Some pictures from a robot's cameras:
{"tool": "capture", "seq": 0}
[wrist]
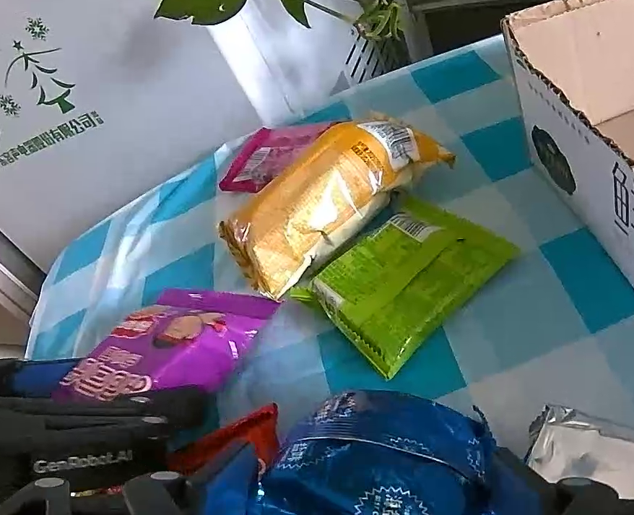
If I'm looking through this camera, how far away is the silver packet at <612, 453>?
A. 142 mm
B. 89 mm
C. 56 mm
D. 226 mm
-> A.
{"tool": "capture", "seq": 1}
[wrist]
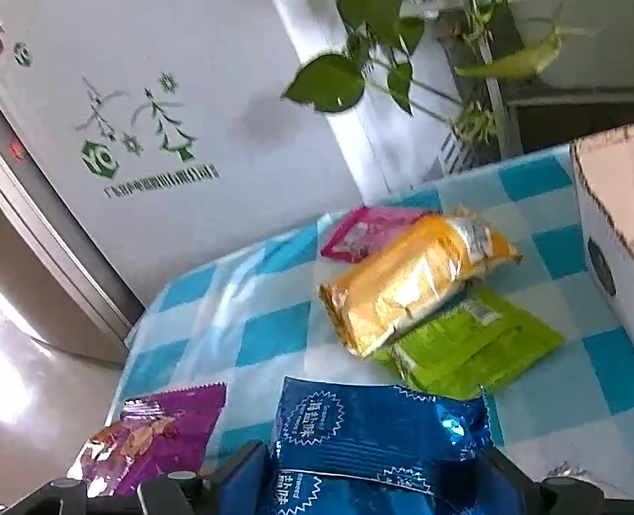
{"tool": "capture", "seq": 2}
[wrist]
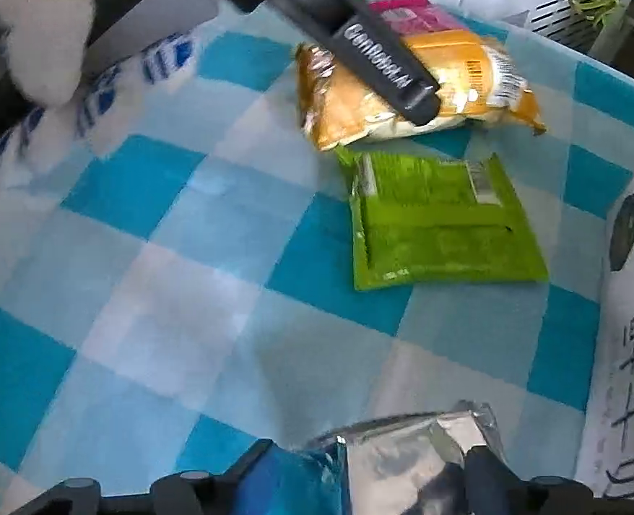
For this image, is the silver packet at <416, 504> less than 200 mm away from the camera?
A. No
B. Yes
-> B.
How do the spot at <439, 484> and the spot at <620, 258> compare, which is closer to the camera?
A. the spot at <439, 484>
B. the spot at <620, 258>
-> A.
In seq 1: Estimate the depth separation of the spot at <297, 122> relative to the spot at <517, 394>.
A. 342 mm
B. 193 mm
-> B.
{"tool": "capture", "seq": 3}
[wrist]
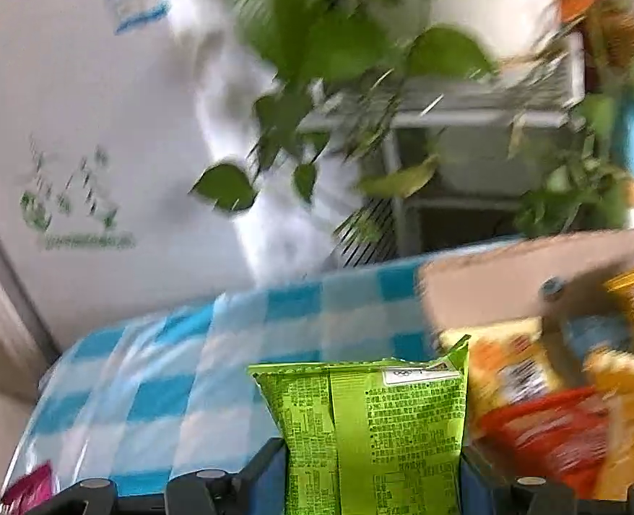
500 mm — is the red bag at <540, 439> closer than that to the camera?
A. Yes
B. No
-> A.
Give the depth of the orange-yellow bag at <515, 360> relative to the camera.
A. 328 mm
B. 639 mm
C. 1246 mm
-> A.
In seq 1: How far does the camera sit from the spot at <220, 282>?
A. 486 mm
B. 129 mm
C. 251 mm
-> A.
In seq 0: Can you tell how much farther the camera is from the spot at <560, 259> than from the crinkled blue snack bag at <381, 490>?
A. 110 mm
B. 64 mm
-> A.
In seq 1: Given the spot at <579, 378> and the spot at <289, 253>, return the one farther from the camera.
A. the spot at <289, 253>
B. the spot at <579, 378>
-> A.
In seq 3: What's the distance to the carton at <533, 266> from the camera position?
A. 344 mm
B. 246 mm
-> A.
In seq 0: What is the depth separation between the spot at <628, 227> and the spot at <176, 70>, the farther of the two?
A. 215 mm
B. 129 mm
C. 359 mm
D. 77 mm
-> A.
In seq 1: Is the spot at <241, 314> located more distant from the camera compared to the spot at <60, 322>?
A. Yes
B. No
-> B.
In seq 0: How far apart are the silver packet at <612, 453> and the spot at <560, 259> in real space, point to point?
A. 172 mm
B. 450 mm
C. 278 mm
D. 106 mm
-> D.
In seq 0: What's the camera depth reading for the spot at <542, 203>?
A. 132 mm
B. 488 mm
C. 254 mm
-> C.
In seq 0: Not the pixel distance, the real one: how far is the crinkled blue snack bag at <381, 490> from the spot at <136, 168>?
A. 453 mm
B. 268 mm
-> A.
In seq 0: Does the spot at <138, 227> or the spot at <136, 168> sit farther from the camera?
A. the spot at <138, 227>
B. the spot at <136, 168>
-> B.
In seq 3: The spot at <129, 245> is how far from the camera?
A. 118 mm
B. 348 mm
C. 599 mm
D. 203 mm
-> C.
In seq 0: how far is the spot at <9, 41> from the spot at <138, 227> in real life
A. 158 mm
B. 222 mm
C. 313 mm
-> B.
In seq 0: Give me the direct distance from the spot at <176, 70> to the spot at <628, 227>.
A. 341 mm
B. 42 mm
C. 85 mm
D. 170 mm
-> A.
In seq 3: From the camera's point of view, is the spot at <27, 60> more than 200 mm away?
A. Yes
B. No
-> A.
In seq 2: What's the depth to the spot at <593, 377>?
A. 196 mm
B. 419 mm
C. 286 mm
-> A.
